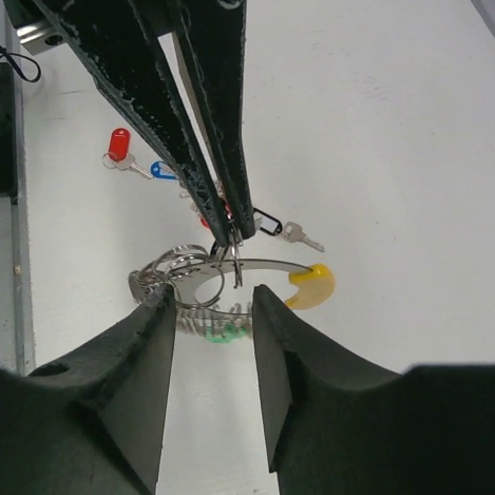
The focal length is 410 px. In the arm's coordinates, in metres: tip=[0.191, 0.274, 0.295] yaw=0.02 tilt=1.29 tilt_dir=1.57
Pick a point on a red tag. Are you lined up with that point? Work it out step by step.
Red tag: pixel (118, 146)
Where the gripper would land if it went straight down: (195, 374)
Error right in the image ~ -0.101 m
Error up in the image ~ 0.262 m
Image right, in the arm's axes = (cos(yaw), sin(yaw)) = (cos(0.02), sin(0.02)) = (1.000, 0.020)
Image up, in the arm's axes = (-sin(yaw), cos(yaw)) = (-0.020, 1.000)
Move = error right * image right + error up * image up = -0.101 * (1.000, 0.020) + 0.262 * (-0.020, 1.000) = (-0.106, 0.260) m
Goal = tip + move = (0.191, 0.274) + (-0.106, 0.260) = (0.085, 0.534) m
Length of the move = sqrt((-0.106)**2 + 0.260**2) = 0.281 m
Lined up (within 0.02 m)? 0.281 >= 0.02, so no
